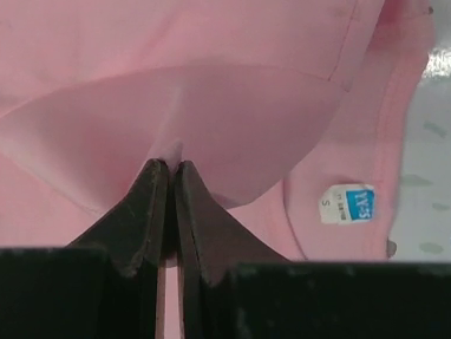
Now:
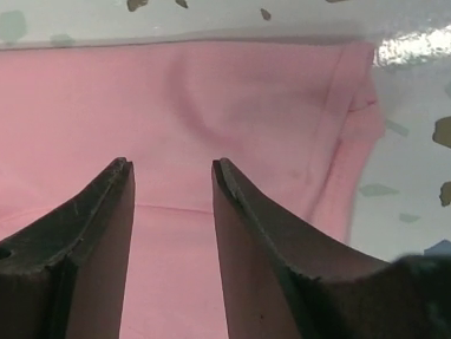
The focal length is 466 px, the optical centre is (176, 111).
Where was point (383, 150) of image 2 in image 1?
[422, 147]
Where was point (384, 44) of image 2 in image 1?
[430, 59]
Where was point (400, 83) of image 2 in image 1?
[442, 92]
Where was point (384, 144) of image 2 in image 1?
[424, 142]
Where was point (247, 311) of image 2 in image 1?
on the gripper
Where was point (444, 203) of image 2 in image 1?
out of view
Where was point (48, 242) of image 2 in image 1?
on the gripper
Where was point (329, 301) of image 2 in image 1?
on the gripper
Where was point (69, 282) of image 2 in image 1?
on the gripper
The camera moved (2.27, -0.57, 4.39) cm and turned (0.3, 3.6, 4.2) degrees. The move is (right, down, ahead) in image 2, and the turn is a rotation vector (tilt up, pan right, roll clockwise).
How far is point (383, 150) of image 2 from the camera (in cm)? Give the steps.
Same point in image 1: (422, 147)
Lens distortion: small
With the camera's turn undone = (422, 147) rotated by (-0.3, -3.6, -4.2) degrees = (388, 132)
Parallax in y = 132 - 150 = -18 px
Pixels from centre = 132 - 111 = 21 px
Depth = (focal length * move down - pixels from centre * move ahead) / parallax = (466 * (-0.57) - 21 * 4.39) / (-18) = (-265.62 - 92.19) / (-18) = -357.81 / (-18) = 19.9 cm
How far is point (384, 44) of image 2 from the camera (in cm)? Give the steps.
Same point in image 1: (430, 59)
Lens distortion: small
With the camera's turn undone = (430, 59) rotated by (-0.3, -3.6, -4.2) degrees = (389, 46)
Parallax in x = 389 - 384 = 5 px, too small to triangulate
Estimated depth ≈ 17.4 cm
